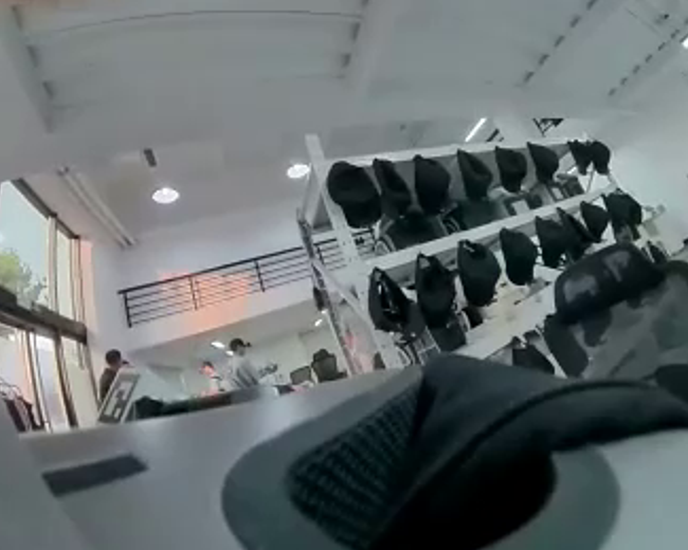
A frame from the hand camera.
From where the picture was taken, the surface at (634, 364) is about 72.5 cm away.
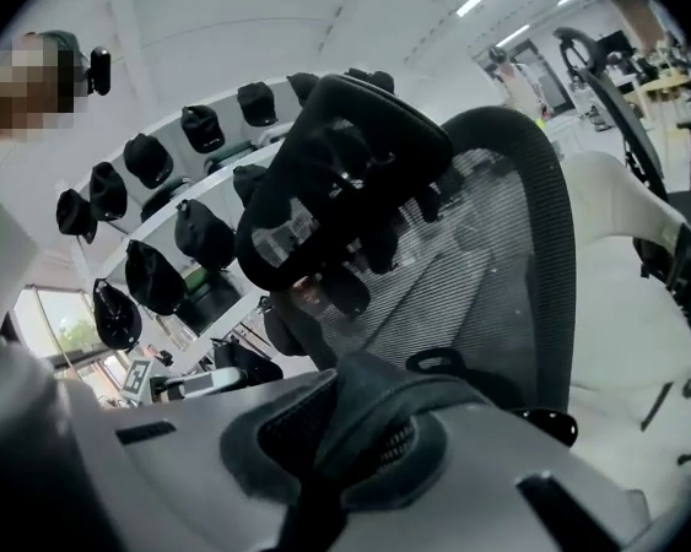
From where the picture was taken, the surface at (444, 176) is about 16.4 cm away.
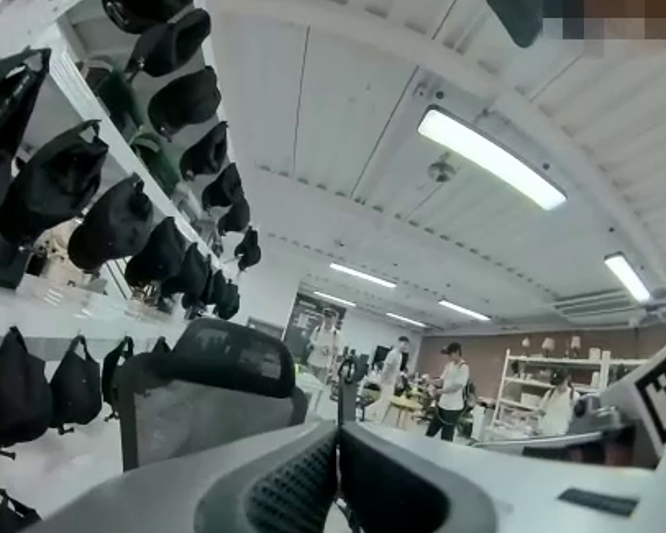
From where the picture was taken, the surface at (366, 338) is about 501.6 cm away.
